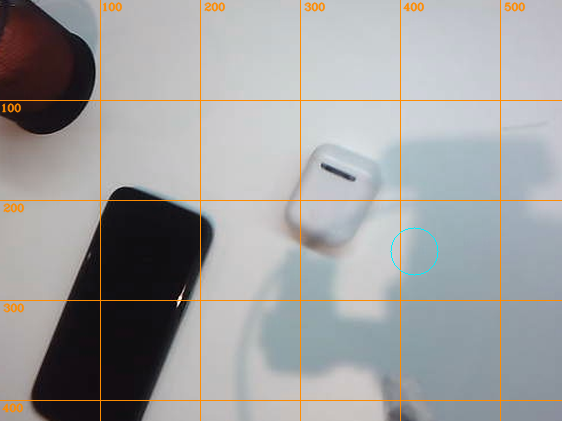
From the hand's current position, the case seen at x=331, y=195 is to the right.
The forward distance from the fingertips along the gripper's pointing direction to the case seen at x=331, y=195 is 201 millimetres.
